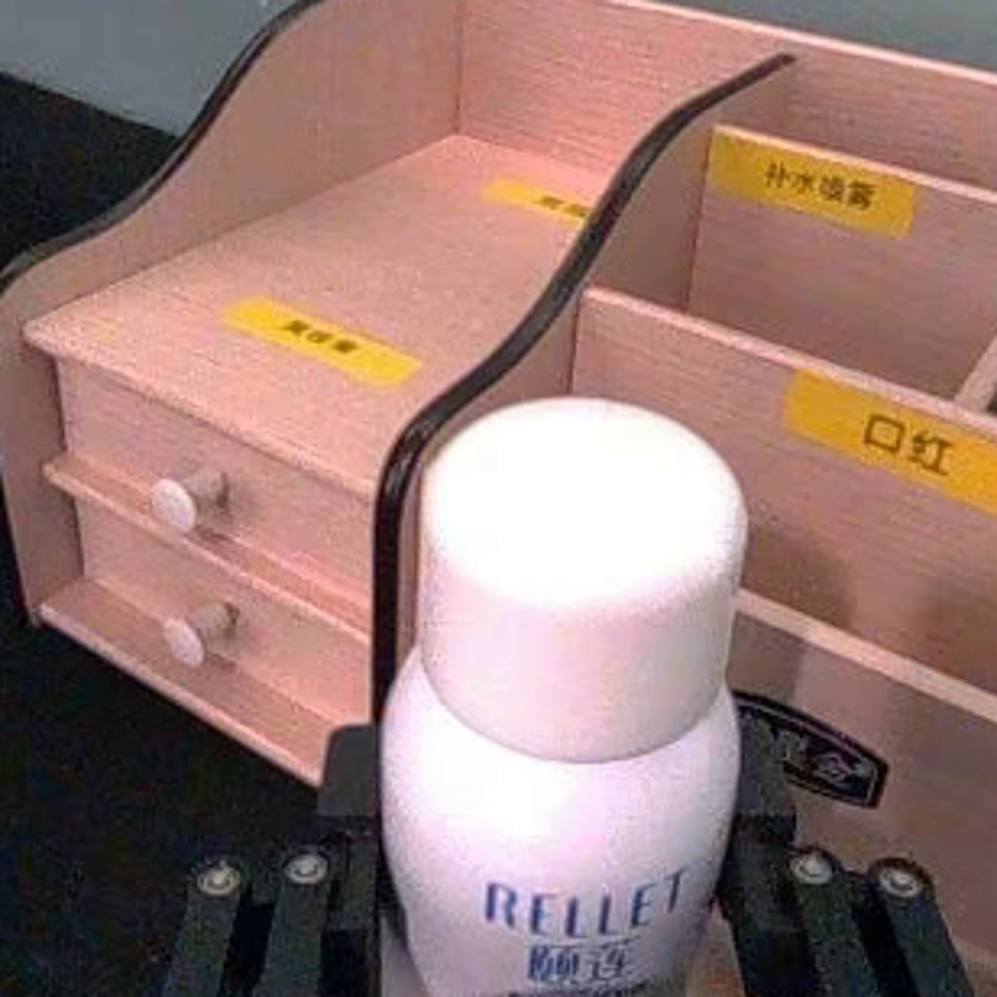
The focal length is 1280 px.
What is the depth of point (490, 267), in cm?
32.8
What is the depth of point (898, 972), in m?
0.127
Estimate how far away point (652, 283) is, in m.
0.301
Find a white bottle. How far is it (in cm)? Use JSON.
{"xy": [558, 723], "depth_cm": 12.5}
